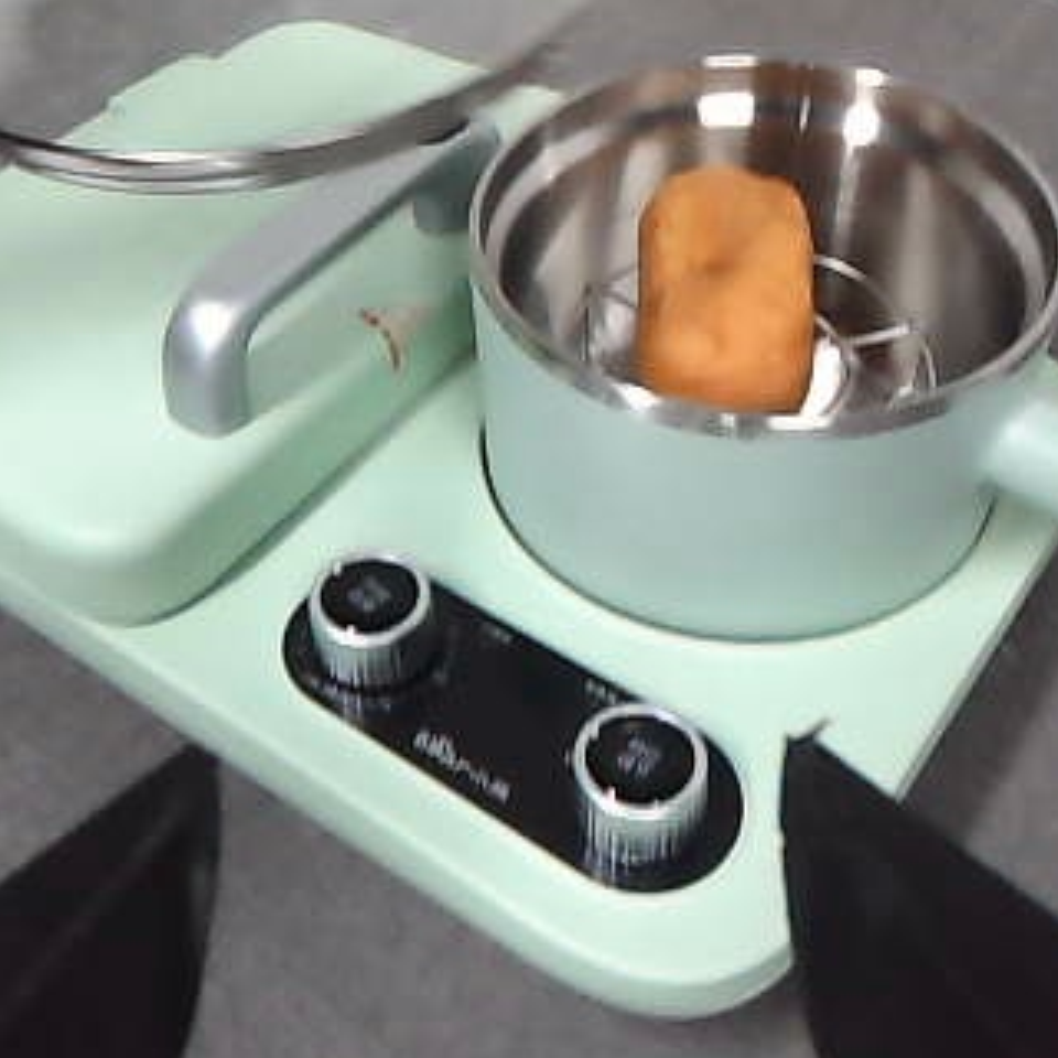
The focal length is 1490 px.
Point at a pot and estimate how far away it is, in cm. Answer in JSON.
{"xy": [722, 524], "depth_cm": 37.2}
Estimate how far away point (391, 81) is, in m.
0.538
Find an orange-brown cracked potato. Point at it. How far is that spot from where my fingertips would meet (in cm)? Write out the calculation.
Where the fingertips would meet: at (508, 792), depth ≈ 12.3 cm
Orange-brown cracked potato: at (722, 233), depth ≈ 39.7 cm
Forward = object depth - fingertip depth = 39.7 - 12.3 = 27.4 cm
Right of the fingertips ≈ 5.9 cm
Down from the fingertips ≈ -8.4 cm
Straight-line distance = √(forward² + right² + down²) = √(27.4² + 5.9² + (-8.4)²) = 29.3 cm
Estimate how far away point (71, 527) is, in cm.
40.1
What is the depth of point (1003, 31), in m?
0.718
